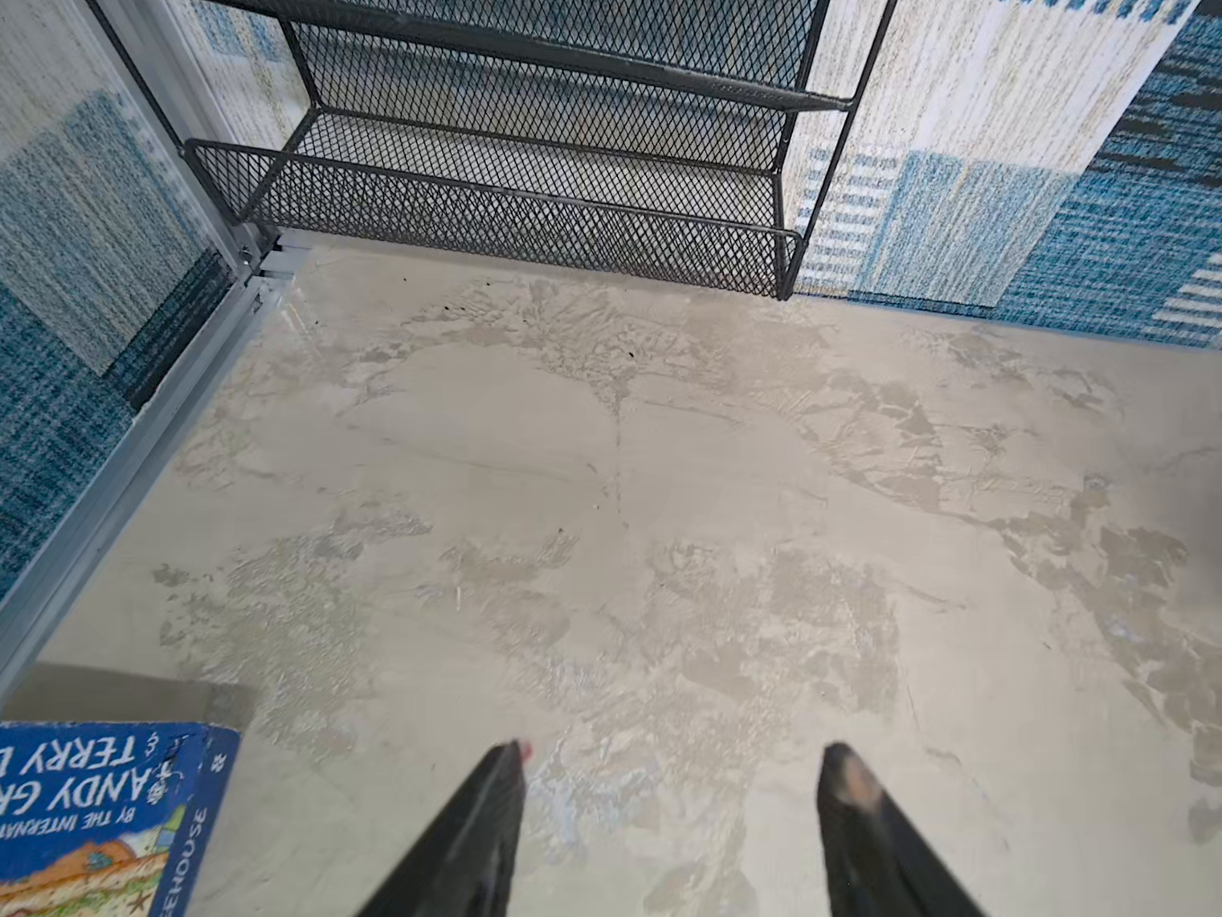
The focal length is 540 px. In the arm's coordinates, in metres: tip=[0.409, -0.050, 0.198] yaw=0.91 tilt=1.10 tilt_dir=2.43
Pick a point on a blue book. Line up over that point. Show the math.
Blue book: at (69, 812)
Where the gripper would land: (622, 849)
Offset right in the picture ≈ -0.209 m
Offset up in the picture ≈ 0.010 m
Picture right, in the arm's axes = (cos(yaw), sin(yaw)) = (cos(0.91), sin(0.91)) = (0.614, 0.790)
Picture up, in the arm's axes = (-sin(yaw), cos(yaw)) = (-0.790, 0.614)
Move = offset right × picture right + offset up × picture up = -0.209 × (0.614, 0.790) + 0.010 × (-0.790, 0.614) = (-0.136, -0.159) m
Goal = tip + move = (0.409, -0.050) + (-0.136, -0.159) = (0.273, -0.209) m
Distance to move = √((-0.136)² + (-0.159)²) = 0.209 m
Lined up to begin with (within 0.02 m)? 0.209 ≥ 0.02, so no
